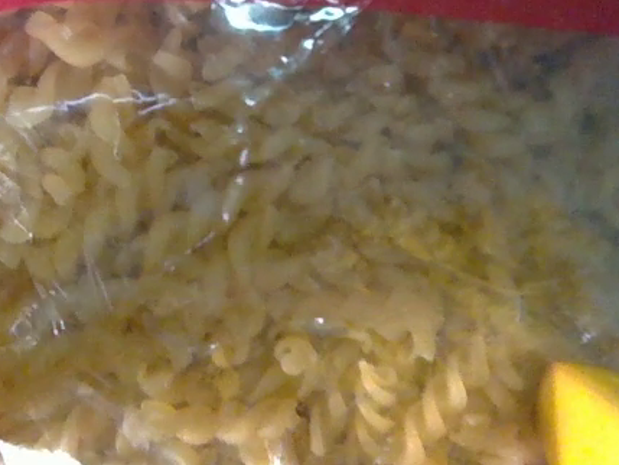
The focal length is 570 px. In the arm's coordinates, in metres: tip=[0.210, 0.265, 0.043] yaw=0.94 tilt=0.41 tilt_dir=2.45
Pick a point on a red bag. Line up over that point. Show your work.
Red bag: at (246, 266)
Spot straight below the gripper: (255, 394)
Gap right in the image ≈ -0.002 m
Gap up in the image ≈ 0.022 m
Image right, in the arm's axes = (cos(yaw), sin(yaw)) = (cos(0.94), sin(0.94)) = (0.590, 0.808)
Image up, in the arm's axes = (-sin(yaw), cos(yaw)) = (-0.808, 0.590)
Move = gap right × image right + gap up × image up = -0.002 × (0.590, 0.808) + 0.022 × (-0.808, 0.590) = (-0.019, 0.011) m
Goal = tip + move = (0.210, 0.265) + (-0.019, 0.011) = (0.191, 0.276) m
Distance to move = √((-0.019)² + 0.011²) = 0.022 m
Already lined up (within 0.02 m)? 0.022 ≥ 0.02, so no
